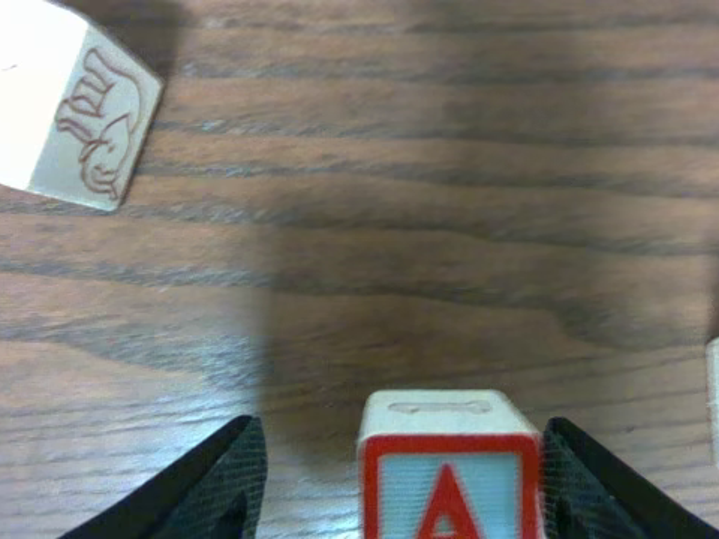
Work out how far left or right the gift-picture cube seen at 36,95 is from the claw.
5.8 cm left
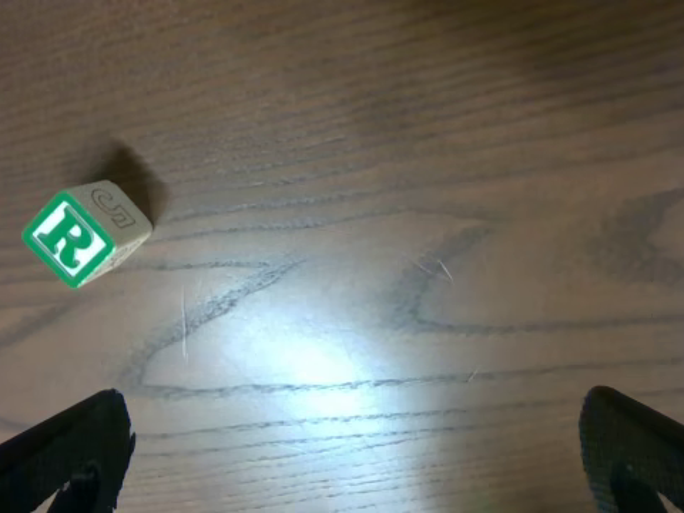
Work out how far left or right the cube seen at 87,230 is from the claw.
10.0 cm left
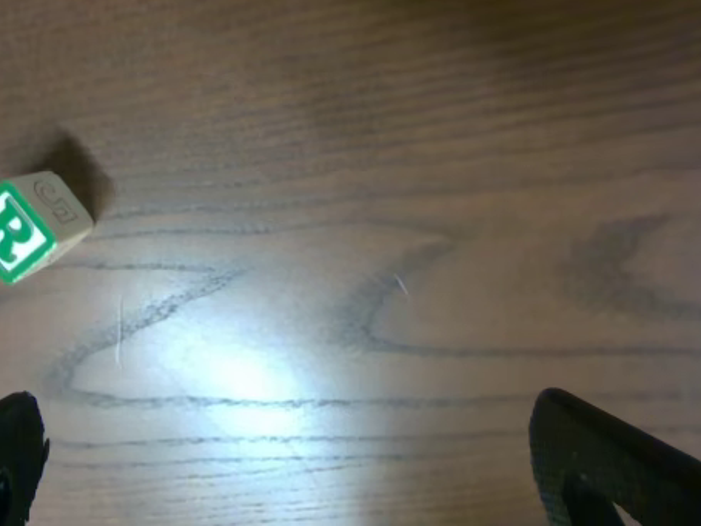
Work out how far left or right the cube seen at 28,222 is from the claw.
9.1 cm left
